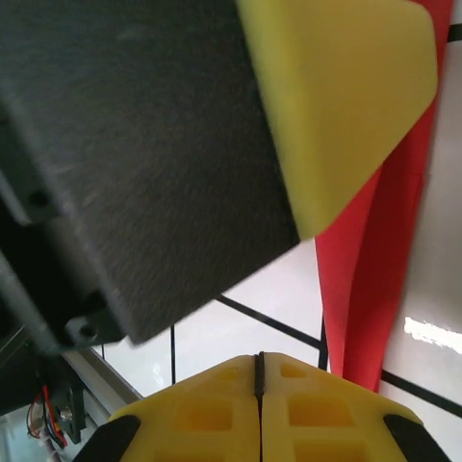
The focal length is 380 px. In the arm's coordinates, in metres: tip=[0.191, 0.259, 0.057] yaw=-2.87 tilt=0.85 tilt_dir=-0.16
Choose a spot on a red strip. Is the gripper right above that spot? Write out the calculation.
Red strip: at (362, 252)
Spot straight below the gripper: (362, 323)
Gap right in the image: about 0.000 m
Gap up in the image: about 0.024 m
Image right, in the arm's axes = (cos(yaw), sin(yaw)) = (cos(-2.87), sin(-2.87)) = (-0.963, -0.268)
Image up, in the arm's axes = (-sin(yaw), cos(yaw)) = (0.268, -0.963)
Move = gap right * image right + gap up * image up = 0.000 * (-0.963, -0.268) + 0.024 * (0.268, -0.963) = (0.006, -0.023) m
New position = tip + move = (0.191, 0.259) + (0.006, -0.023) = (0.197, 0.236) m
Distance to move = sqrt(0.006^2 + (-0.023)^2) = 0.024 m
Lined up (within 0.02 m)? 0.024 >= 0.02, so no
